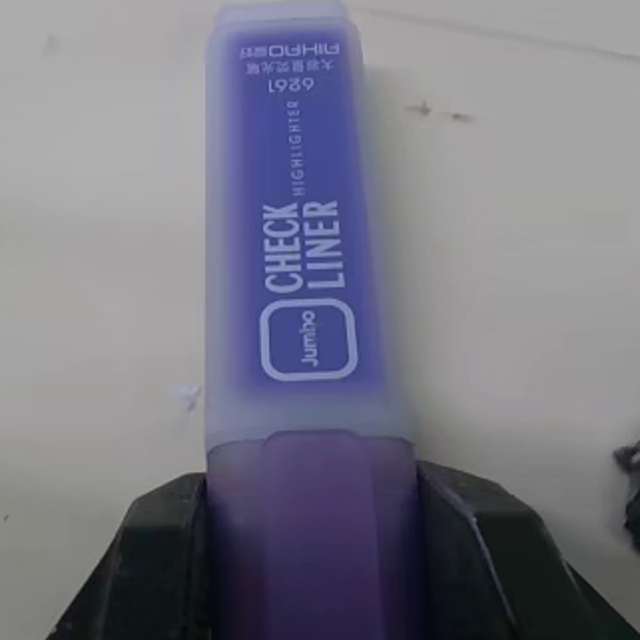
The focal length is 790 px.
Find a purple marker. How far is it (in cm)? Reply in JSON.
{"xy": [312, 463], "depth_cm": 8.9}
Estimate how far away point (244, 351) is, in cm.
10.1
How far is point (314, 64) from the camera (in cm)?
12.0
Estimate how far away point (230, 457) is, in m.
0.091
